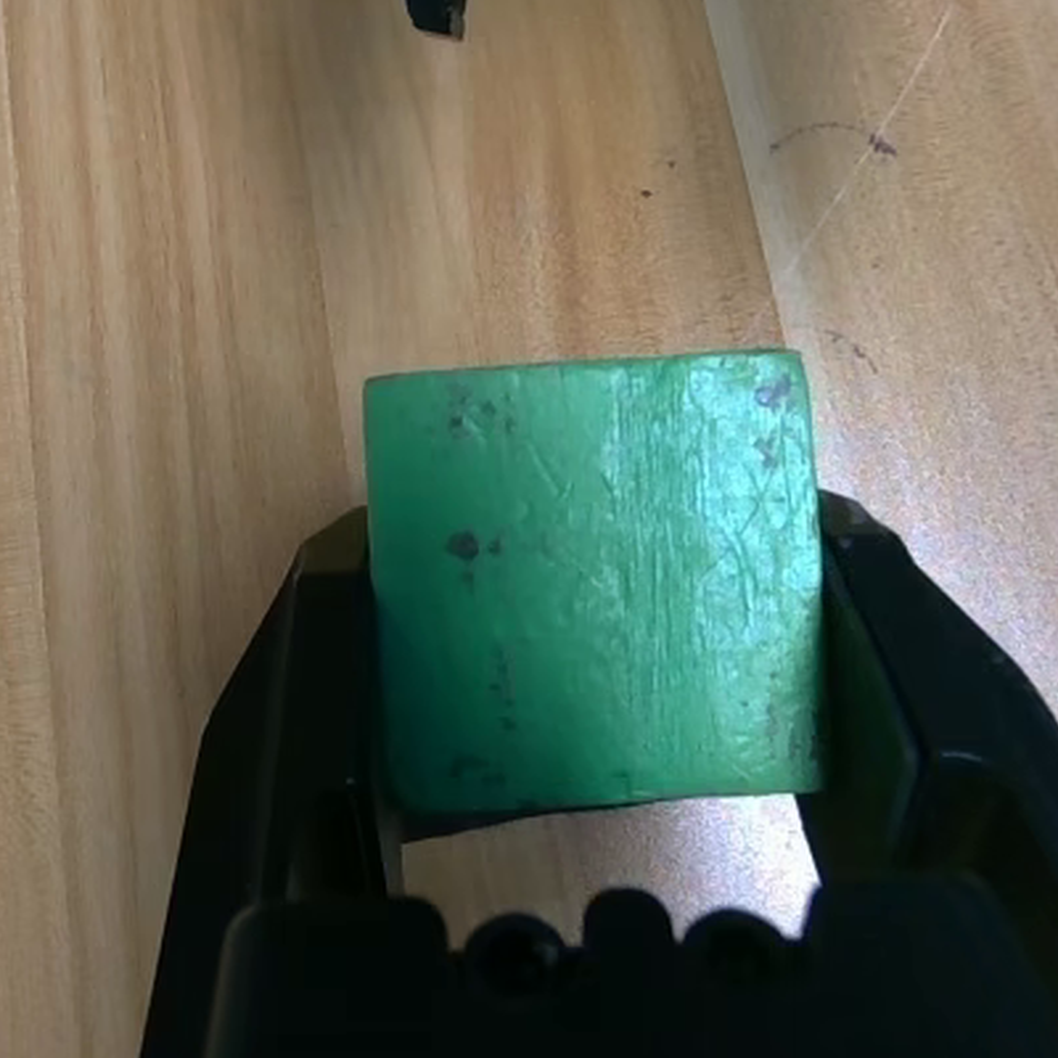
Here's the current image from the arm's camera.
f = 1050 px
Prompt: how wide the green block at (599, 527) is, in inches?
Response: 1.6 inches.

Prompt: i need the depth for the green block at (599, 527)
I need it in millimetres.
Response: 92 millimetres.

